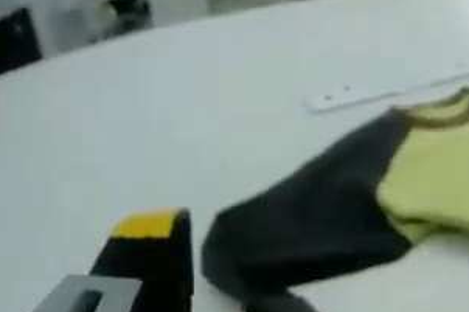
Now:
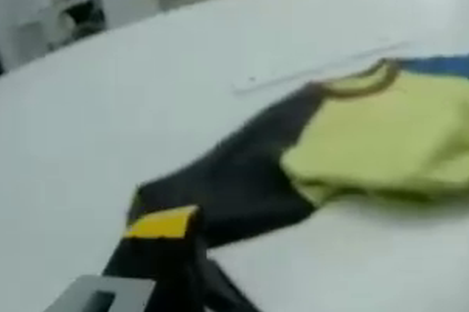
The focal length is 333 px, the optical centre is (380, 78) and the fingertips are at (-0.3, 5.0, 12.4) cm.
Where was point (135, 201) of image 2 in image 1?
[214, 227]
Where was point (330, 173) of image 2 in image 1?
[428, 209]
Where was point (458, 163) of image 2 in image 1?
out of view
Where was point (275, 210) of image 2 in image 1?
[369, 245]
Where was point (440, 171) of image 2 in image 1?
out of view
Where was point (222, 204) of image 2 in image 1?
[311, 236]
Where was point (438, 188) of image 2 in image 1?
out of view
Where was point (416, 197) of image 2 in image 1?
out of view
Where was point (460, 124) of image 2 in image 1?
out of view
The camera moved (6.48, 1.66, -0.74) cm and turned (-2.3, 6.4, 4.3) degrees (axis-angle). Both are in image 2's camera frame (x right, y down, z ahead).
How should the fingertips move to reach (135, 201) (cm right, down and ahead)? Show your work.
Match in image 1: (214, 227)
Lens distortion: too large to triangulate
Estimated depth ≈ 21.7 cm
Right of the camera ≈ -21.4 cm
Down from the camera ≈ 10.7 cm
From the fingertips = (right, down, depth) − fingertips = (-21.4, 10.7, 21.7) − (-0.3, 5.0, 12.4) = (-21.1, 5.7, 9.3) cm
Between the fingers? no
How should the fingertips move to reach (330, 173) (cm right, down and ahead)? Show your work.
Match in image 1: (428, 209)
Lens distortion: too large to triangulate
Estimated depth ≈ 29.0 cm
Right of the camera ≈ -4.6 cm
Down from the camera ≈ 8.5 cm
From the fingertips = (right, down, depth) − fingertips = (-4.6, 8.5, 29.0) − (-0.3, 5.0, 12.4) = (-4.3, 3.5, 16.6) cm
Between the fingers? no
